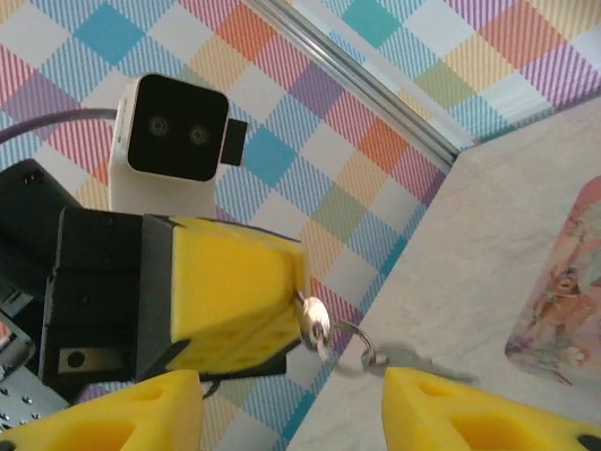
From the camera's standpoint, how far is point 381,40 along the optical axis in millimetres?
796

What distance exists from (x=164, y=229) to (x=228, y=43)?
2.544ft

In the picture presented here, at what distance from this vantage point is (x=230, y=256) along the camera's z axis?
12.7 cm

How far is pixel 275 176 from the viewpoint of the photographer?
0.829 metres

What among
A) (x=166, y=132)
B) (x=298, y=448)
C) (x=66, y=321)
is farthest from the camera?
(x=298, y=448)

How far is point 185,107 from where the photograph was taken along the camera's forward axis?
0.190 m

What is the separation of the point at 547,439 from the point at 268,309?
7.4 centimetres

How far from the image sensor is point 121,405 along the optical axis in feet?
0.243

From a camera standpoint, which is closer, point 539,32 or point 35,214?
point 35,214

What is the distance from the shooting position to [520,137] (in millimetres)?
713

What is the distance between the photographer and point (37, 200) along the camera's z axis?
22.1 cm

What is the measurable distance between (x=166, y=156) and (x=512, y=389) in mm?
391

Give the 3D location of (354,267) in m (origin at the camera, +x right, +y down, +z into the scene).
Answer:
(0.104, 0.081, 0.860)

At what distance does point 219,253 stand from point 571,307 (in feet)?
0.939

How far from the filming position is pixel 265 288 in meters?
0.123

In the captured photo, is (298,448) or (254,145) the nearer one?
(298,448)

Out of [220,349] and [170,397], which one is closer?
[170,397]

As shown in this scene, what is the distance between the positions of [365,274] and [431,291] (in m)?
0.231

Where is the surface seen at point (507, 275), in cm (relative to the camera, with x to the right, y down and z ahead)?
(24.3, 5.9, 53.0)

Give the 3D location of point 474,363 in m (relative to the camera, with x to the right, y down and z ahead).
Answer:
(0.187, 0.148, 0.484)

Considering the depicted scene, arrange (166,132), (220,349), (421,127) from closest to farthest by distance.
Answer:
1. (220,349)
2. (166,132)
3. (421,127)

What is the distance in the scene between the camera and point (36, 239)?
0.218 m

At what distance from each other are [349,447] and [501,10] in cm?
62.2
